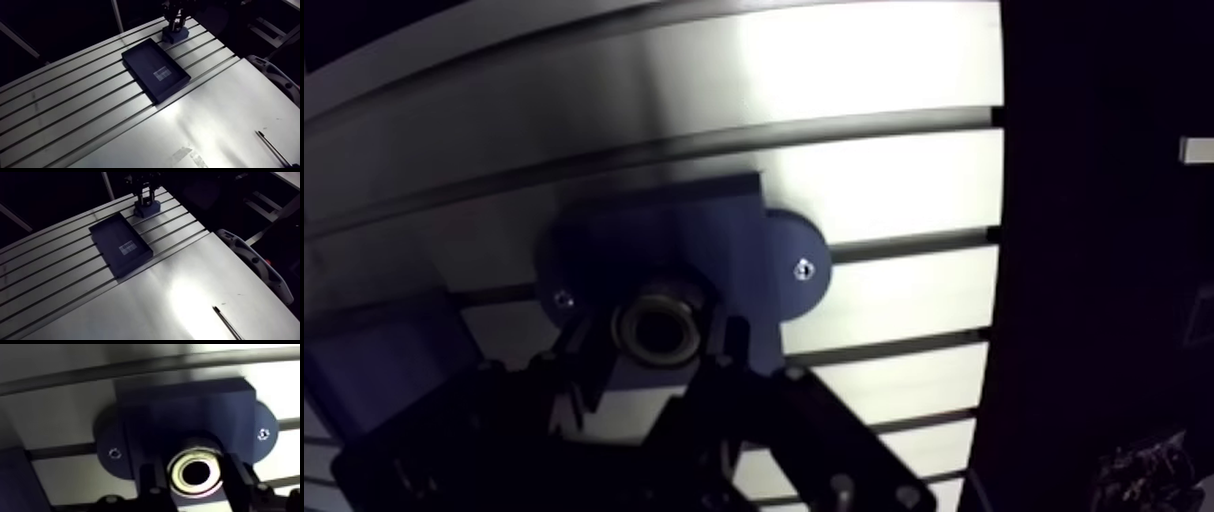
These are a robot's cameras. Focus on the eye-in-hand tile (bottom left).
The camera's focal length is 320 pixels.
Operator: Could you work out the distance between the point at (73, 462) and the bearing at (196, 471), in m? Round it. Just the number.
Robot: 0.09
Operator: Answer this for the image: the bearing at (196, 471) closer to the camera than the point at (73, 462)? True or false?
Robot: true
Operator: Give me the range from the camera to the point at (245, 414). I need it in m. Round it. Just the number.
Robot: 0.18
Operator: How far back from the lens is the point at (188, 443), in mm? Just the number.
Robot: 176
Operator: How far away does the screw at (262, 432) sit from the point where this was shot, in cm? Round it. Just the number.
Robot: 20
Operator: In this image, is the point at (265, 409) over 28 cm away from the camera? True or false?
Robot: false
